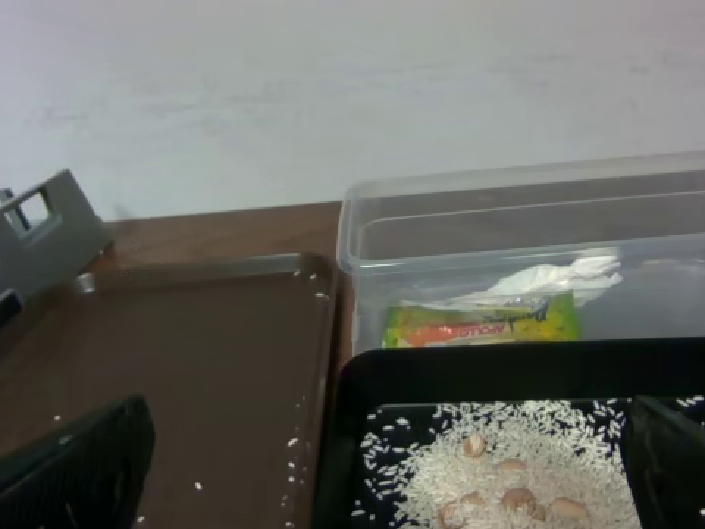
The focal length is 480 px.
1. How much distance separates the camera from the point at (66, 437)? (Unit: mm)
80 millimeters or so.
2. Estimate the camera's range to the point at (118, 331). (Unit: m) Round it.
Approximately 0.43 meters.
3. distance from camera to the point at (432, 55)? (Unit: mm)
I'd estimate 519 millimeters.
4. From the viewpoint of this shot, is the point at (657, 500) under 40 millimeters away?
Nope.
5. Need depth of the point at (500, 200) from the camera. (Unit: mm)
About 385 millimeters from the camera.
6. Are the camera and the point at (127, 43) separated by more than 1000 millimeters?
Nope.
